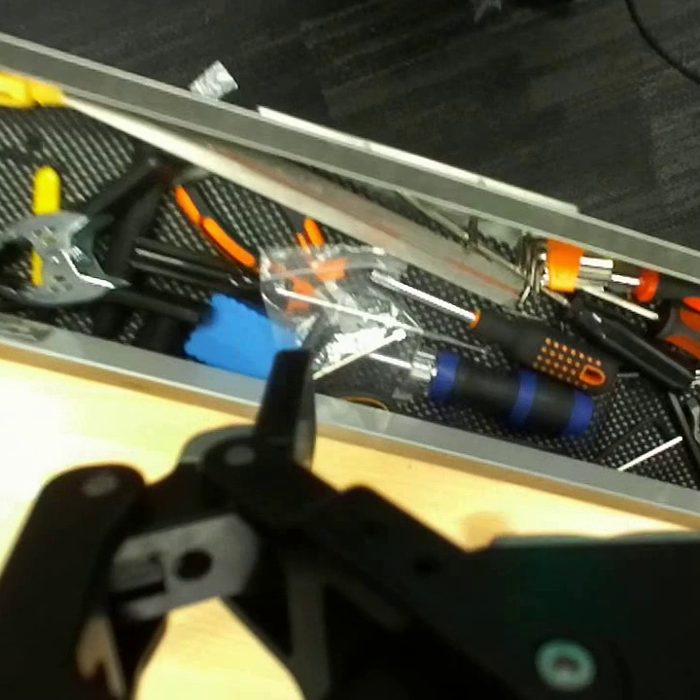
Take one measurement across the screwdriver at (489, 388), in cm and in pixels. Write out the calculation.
Real span ≈ 13.8 cm
Opposite edges: (407, 360), (589, 423)
Span in pixels = √((589 - 407)² + (423 - 360)²) = 193 px
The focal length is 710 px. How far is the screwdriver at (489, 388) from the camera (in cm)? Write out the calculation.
Depth = focal length × real span / span in pixels = 710 × 13.8 / 193 = 50.8 cm
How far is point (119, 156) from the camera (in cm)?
46.1
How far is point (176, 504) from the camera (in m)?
0.104
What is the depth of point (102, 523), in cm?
9.2
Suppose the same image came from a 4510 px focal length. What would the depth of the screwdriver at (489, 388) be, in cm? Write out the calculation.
Depth = focal length × real span / span in pixels = 4510 × 13.8 / 193 = 322.5 cm
